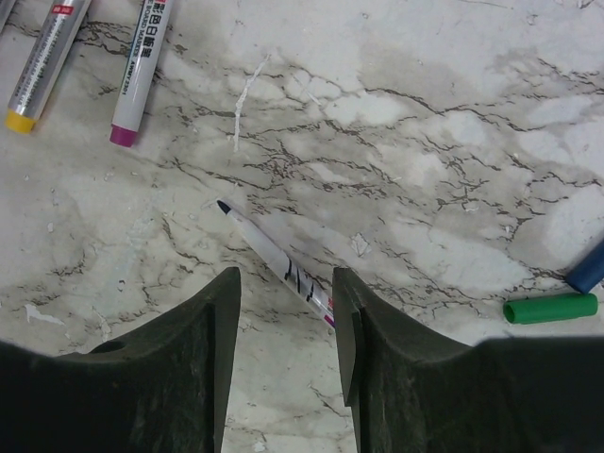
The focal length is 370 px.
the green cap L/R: right
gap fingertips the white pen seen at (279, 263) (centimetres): 2
